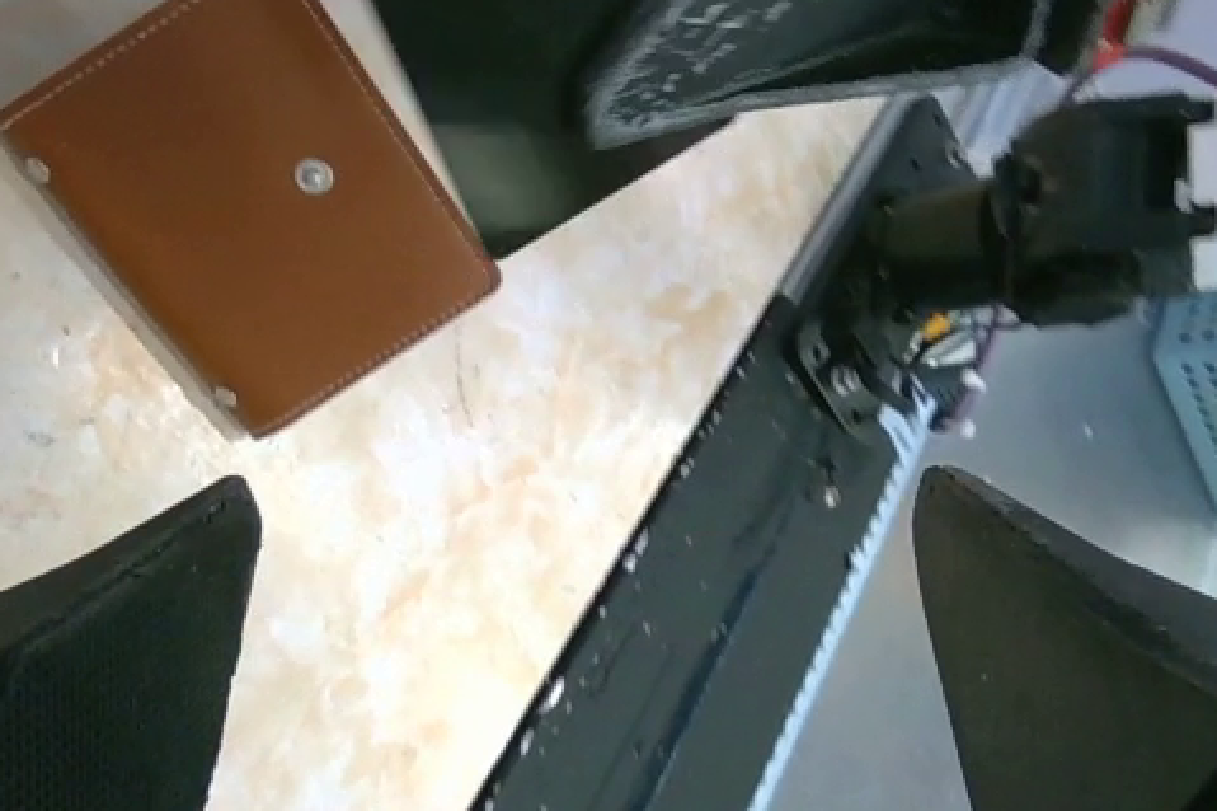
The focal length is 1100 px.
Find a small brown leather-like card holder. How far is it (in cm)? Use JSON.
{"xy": [227, 163], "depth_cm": 27.1}
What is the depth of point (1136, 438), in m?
0.769
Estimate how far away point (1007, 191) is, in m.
0.478
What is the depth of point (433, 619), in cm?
34.8
